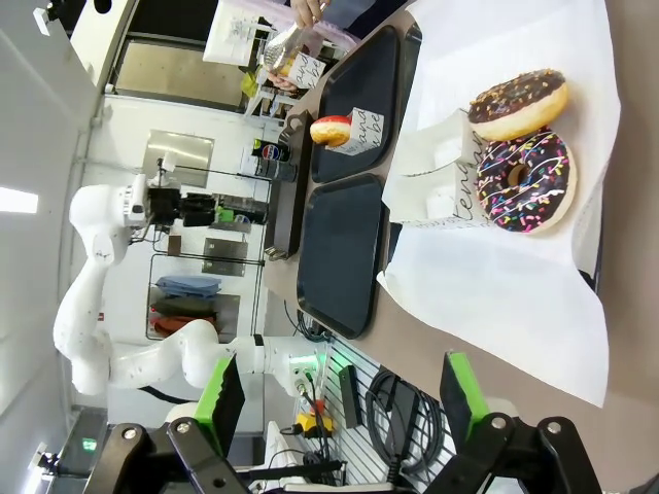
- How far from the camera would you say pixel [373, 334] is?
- 52.6 cm from the camera.
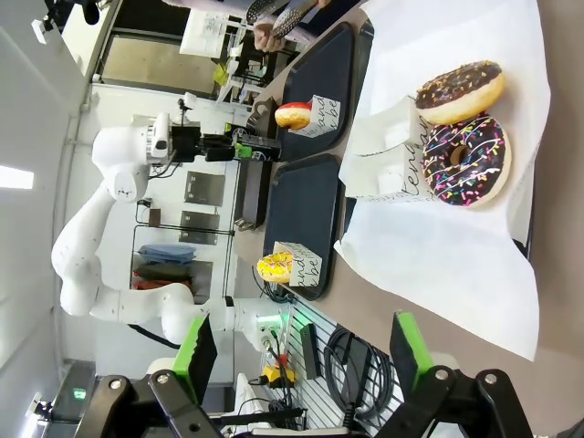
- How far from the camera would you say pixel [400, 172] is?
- 31.2 cm from the camera.
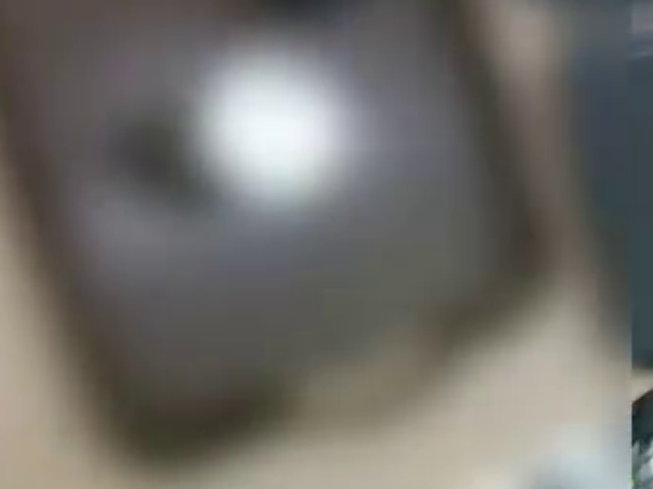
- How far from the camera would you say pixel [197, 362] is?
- 35.0 cm from the camera.
